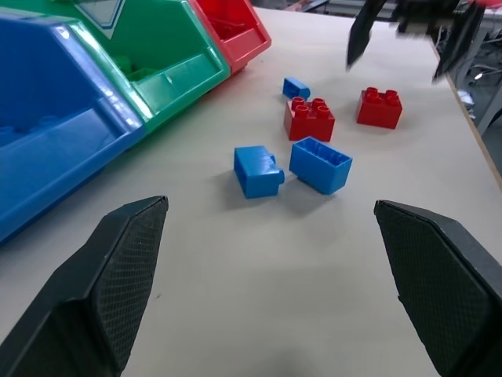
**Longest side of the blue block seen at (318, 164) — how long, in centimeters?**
3.6 cm

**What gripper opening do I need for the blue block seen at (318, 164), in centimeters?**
2.6 cm

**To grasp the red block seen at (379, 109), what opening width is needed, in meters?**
0.034 m

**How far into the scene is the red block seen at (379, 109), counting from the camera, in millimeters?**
252 mm

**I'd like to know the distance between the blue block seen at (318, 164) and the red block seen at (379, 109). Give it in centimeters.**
11.3 cm

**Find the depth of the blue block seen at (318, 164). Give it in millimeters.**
177 mm

